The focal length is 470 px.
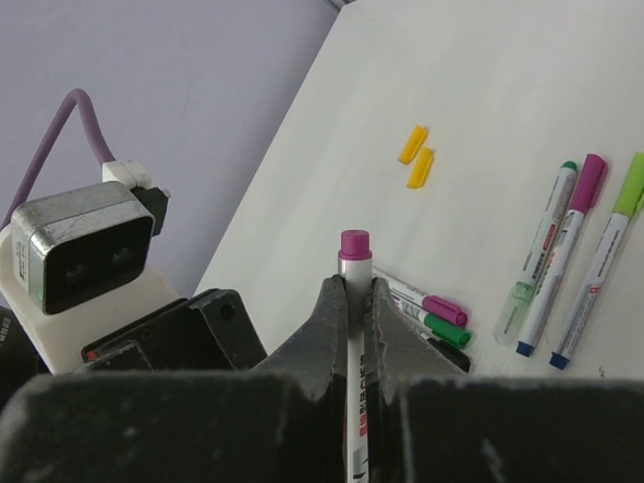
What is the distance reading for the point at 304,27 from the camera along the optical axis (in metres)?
0.84

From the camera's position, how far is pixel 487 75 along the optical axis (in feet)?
1.41

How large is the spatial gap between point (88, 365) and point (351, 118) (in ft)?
1.62

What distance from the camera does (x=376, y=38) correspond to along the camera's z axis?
66.0 cm

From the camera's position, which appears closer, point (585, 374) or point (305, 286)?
point (585, 374)

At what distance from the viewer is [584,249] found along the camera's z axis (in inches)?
11.19

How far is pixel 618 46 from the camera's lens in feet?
1.06

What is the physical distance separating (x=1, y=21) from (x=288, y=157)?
0.41m

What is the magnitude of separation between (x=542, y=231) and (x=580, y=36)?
177mm

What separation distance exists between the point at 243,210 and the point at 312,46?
1.095 ft

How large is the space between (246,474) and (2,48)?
31.53 inches

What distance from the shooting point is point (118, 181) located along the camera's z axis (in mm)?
193

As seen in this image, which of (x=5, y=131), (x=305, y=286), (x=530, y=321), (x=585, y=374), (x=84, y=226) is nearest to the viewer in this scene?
(x=84, y=226)

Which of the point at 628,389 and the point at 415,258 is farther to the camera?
the point at 415,258

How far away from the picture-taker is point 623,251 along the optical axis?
0.26 metres

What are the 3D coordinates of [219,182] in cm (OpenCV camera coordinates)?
(-17.3, -10.1, 82.7)

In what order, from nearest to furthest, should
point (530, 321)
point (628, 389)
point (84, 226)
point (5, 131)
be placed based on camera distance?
1. point (628, 389)
2. point (84, 226)
3. point (530, 321)
4. point (5, 131)

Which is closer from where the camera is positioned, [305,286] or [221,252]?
[305,286]

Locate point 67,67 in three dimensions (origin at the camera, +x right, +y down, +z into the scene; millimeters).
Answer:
(-359, -248, 695)

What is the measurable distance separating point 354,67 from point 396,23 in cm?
8.3

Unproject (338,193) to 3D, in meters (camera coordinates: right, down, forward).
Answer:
(0.021, -0.057, 0.560)

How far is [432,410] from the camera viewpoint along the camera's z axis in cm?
3.3

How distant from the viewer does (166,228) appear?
80.0 centimetres
